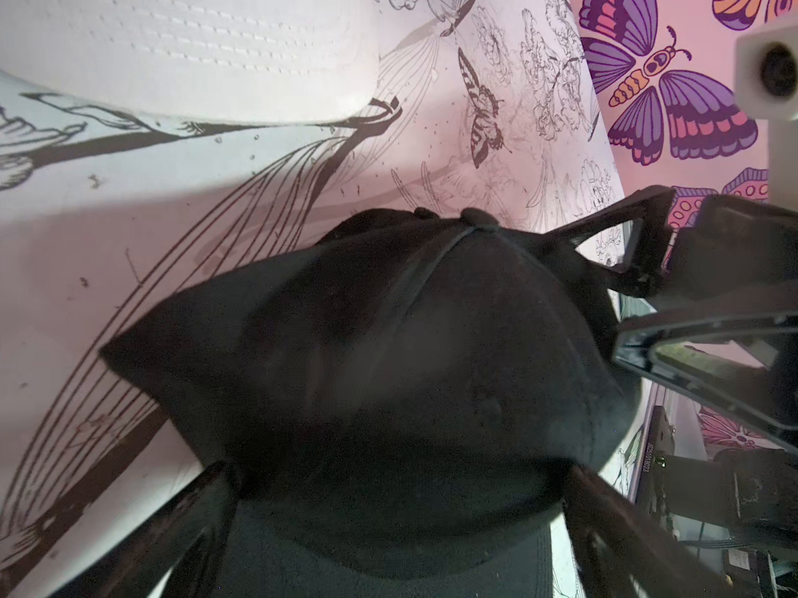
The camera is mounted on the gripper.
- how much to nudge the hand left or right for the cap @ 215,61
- 64mm left
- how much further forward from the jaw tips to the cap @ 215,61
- 76mm
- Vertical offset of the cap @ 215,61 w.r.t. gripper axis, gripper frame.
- 103mm up
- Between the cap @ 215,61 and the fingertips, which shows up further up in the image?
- the cap @ 215,61
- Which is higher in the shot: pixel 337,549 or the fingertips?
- the fingertips
